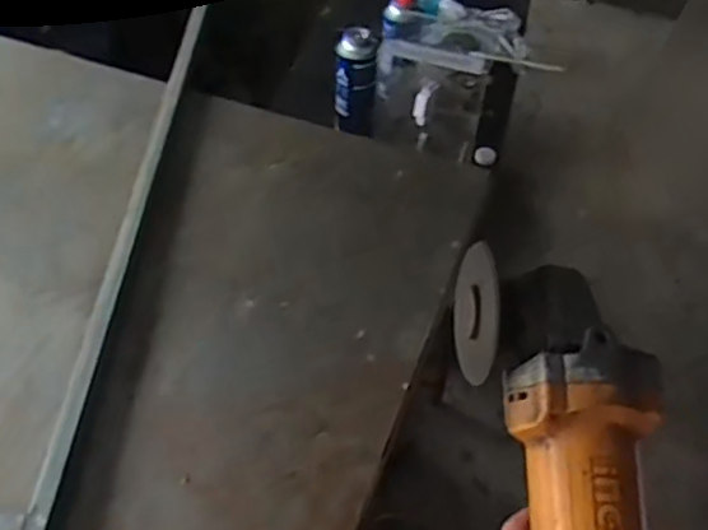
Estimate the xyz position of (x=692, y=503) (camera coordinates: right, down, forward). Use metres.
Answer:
(0.692, 0.489, 1.466)

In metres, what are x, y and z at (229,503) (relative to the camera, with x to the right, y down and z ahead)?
(-0.112, 0.215, 0.645)

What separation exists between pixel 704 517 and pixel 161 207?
1249 millimetres

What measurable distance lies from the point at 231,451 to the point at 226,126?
0.450 metres

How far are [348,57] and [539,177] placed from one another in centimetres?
111.4

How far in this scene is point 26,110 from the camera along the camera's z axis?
1003 millimetres

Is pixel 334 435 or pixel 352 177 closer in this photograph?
pixel 334 435

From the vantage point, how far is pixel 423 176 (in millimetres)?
921

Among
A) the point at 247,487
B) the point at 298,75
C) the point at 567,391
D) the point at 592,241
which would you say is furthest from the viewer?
the point at 592,241

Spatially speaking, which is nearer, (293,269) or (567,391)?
(567,391)

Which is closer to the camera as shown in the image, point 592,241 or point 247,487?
point 247,487

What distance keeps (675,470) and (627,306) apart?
446 millimetres

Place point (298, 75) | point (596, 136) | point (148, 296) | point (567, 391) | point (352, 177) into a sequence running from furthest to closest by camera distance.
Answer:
1. point (596, 136)
2. point (298, 75)
3. point (352, 177)
4. point (148, 296)
5. point (567, 391)

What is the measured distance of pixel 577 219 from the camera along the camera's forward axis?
187.3 cm

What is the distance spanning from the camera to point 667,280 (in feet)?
5.718

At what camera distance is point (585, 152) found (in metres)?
2.222

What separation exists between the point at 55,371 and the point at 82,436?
8.5cm

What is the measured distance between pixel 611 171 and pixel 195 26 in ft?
4.740

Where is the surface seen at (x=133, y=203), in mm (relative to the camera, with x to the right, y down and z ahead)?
(-264, -74, 856)

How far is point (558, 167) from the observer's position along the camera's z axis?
212.9 centimetres

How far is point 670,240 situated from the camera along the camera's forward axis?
174.6 cm

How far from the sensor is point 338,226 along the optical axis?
0.857 meters

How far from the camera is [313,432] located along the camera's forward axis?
0.687 metres
